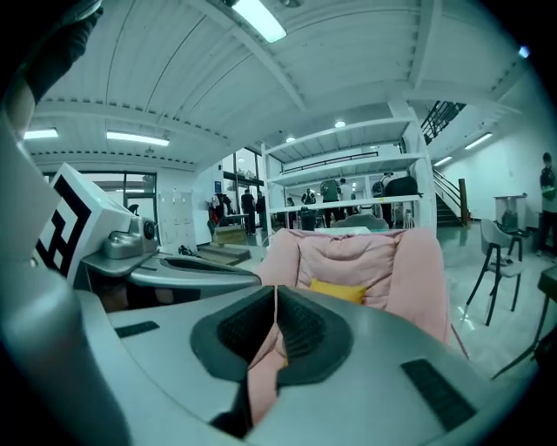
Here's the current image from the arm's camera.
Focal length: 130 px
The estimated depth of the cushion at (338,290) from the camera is 0.38m.
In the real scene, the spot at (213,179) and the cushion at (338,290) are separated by 5.02m, point to point.
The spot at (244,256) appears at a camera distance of 2.75m.
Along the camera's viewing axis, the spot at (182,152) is 2.99m out.
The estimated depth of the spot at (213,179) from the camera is 4.39m.
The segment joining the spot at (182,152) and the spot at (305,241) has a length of 4.18m.
